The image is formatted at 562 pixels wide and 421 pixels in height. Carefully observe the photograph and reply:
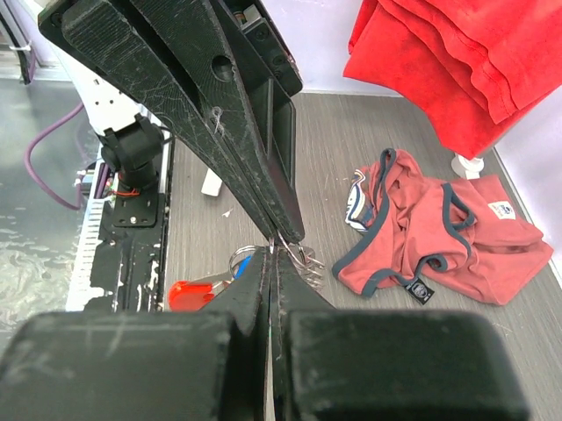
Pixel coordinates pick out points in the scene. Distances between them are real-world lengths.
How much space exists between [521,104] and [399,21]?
0.215 meters

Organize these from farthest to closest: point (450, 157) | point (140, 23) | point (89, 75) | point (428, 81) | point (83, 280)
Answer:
point (450, 157) → point (428, 81) → point (83, 280) → point (89, 75) → point (140, 23)

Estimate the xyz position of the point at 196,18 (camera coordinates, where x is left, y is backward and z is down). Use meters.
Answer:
(0.028, -0.118, -0.067)

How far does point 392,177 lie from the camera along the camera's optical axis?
0.647 metres

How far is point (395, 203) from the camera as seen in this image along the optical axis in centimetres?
62.5

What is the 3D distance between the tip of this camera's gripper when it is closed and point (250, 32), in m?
0.099

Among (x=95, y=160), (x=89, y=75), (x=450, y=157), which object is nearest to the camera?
(x=89, y=75)

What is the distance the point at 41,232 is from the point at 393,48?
64.2 centimetres

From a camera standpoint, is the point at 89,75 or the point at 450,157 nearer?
the point at 89,75

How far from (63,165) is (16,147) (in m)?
0.096

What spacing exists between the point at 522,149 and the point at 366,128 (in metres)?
0.330

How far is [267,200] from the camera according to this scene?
0.148m

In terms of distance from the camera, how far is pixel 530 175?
0.707 m

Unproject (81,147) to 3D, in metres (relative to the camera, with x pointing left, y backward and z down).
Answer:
(0.365, -0.641, -0.125)

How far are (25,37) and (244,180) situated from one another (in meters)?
0.789

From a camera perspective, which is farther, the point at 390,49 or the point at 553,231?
the point at 553,231

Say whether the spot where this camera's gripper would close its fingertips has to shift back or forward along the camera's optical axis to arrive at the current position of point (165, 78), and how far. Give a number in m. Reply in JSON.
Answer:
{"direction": "back", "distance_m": 0.021}

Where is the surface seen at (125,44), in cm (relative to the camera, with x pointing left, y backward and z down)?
(5.3, -12.0, -6.0)

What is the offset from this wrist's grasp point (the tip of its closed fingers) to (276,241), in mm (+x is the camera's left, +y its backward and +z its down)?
(-2, -7, -5)

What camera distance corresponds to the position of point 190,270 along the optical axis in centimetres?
55.2

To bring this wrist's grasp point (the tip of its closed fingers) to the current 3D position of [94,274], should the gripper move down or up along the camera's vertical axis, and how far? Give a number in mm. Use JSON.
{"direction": "down", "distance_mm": 75}

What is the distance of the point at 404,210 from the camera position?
0.611 meters

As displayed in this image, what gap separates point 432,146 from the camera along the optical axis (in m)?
0.757

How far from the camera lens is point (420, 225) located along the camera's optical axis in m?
0.587

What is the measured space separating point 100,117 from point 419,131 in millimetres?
645

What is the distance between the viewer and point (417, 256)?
57.2 centimetres

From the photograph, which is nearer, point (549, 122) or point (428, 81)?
point (428, 81)
